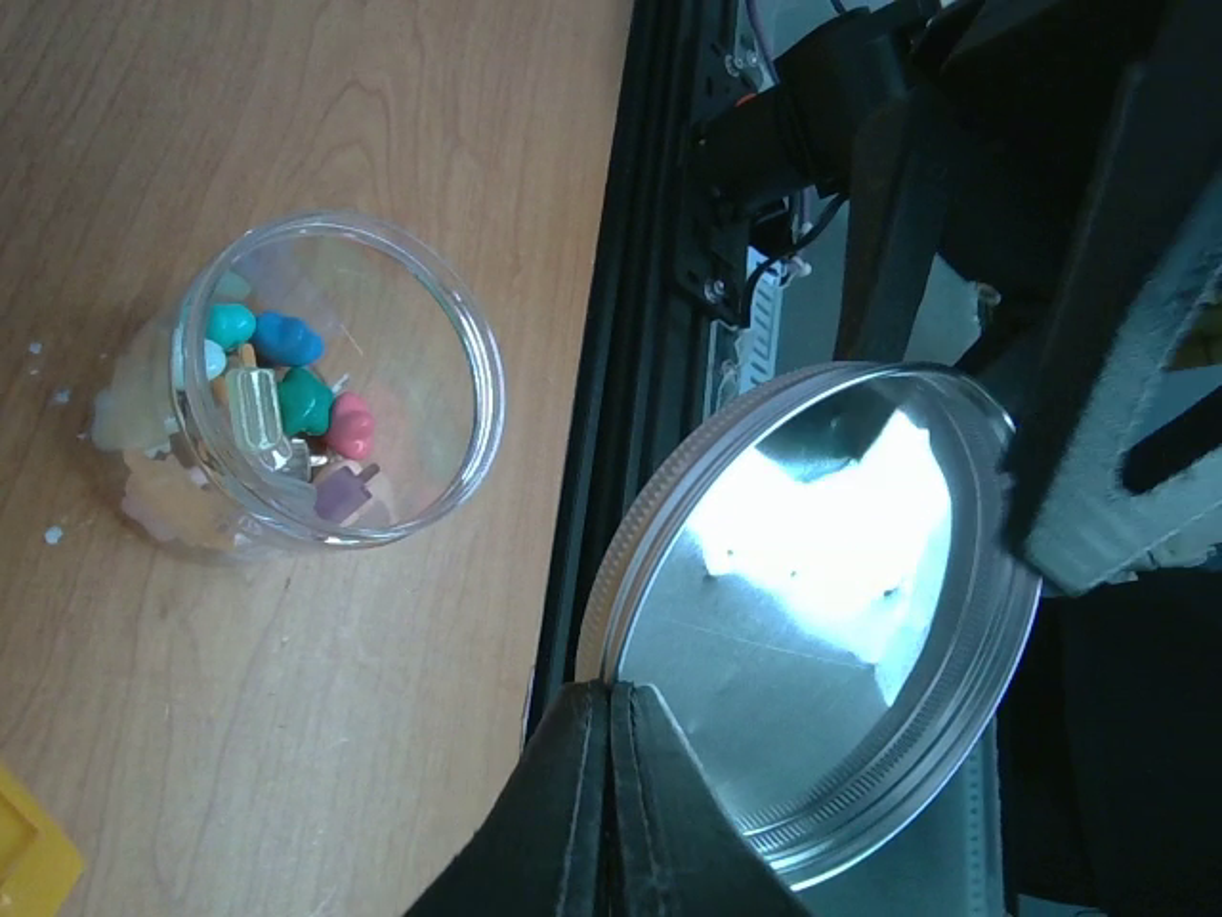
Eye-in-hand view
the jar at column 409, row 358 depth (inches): 12.2
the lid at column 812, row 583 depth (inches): 4.7
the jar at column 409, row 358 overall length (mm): 120
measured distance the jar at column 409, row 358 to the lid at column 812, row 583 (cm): 23.1
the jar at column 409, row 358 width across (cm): 7.8
